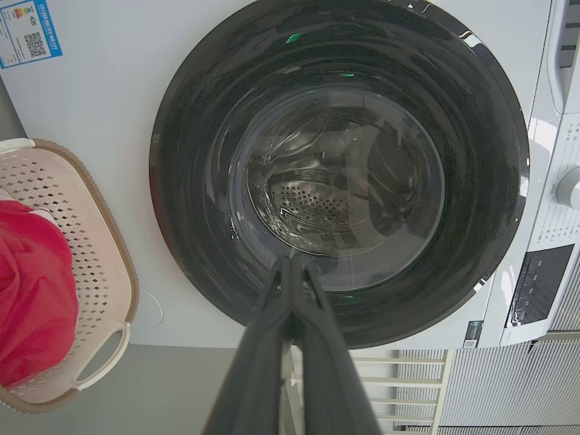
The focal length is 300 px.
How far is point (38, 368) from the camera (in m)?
0.318
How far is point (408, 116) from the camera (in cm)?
33.9
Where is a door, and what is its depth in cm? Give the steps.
Pixel: (488, 199)
Edge pixels: (150, 174), (525, 174)
Apparent size = 525 - 150 = 375 px
Actual size ~ 43.4 cm
Distance = focal length * actual size / apparent size = 300 * 43.4 / 375 = 34.7 cm
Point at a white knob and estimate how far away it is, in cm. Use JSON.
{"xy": [579, 187], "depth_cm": 33.4}
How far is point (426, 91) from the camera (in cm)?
30.9
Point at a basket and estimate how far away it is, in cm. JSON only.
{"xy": [116, 259], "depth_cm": 42.9}
